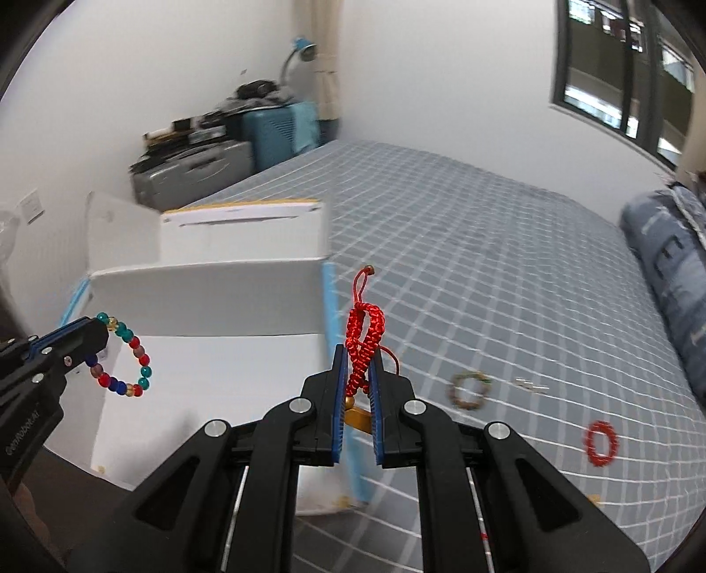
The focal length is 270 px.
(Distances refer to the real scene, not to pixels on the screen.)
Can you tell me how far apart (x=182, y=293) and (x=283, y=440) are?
29.3cm

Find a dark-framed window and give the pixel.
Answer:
(617,79)

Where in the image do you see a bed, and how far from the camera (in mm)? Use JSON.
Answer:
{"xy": [485, 264], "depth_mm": 549}

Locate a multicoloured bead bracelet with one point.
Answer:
[128,357]

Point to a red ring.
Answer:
(600, 443)

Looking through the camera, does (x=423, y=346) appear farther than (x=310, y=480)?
Yes

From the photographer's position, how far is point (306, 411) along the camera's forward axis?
0.234 ft

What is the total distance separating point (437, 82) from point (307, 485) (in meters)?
1.323

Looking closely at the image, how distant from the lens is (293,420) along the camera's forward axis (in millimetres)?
68

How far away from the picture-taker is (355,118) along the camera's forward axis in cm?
115.6

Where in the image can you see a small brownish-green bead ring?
(470, 390)

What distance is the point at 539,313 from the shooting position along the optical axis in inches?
17.04

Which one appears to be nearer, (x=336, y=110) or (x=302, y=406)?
(x=302, y=406)

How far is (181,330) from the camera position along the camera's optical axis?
1.034 feet

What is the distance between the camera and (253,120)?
863 mm

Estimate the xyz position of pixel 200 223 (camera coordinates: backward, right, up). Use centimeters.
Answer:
(-45.8, -31.3, 12.5)

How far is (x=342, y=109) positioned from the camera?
1.158 metres

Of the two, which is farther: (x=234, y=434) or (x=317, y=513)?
(x=317, y=513)

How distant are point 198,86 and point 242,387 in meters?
1.175

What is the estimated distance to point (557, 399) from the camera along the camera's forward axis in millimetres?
283

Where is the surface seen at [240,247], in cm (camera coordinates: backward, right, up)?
(-47.9, -22.8, 7.4)

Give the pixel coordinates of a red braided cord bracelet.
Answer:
[364, 335]

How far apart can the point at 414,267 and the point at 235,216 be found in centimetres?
36.0
